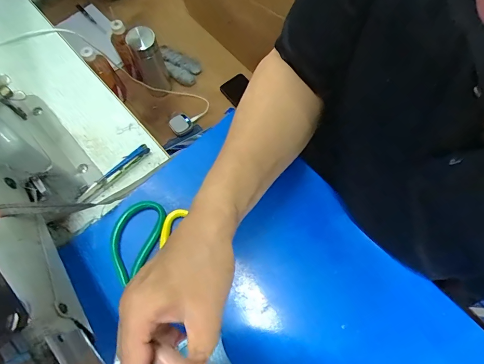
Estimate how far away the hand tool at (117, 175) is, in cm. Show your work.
Edges: (80, 202), (147, 146)
Physical size across the view ≈ 11.5 cm
Size in the image = √((147 − 80)² + (202 − 146)²) = 87 px
Focal length ≈ 320 px
Distance from the camera = focal length × physical size ÷ size in the image = 320 × 11.5 ÷ 87 = 42.3 cm
